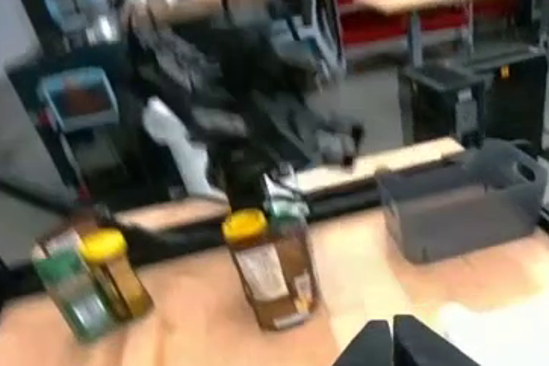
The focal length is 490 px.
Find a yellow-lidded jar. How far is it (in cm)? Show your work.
Position in the image: (103, 247)
Opposite edges: (95, 232), (137, 316)
Span in pixels = √((137 − 95)² + (316 − 232)²) = 94 px
Physical span ≈ 11.1 cm
Distance = focal length × physical span ÷ span in pixels = 490 × 11.1 ÷ 94 = 57.9 cm
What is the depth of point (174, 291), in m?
0.641
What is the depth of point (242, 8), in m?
0.513
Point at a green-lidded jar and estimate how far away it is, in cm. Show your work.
Position in the image: (62, 272)
Opposite edges: (51, 254), (101, 335)
Span in pixels = √((101 − 51)² + (335 − 254)²) = 95 px
Physical span ≈ 11.0 cm
Distance = focal length × physical span ÷ span in pixels = 490 × 11.0 ÷ 95 = 56.7 cm
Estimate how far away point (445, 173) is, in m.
0.721
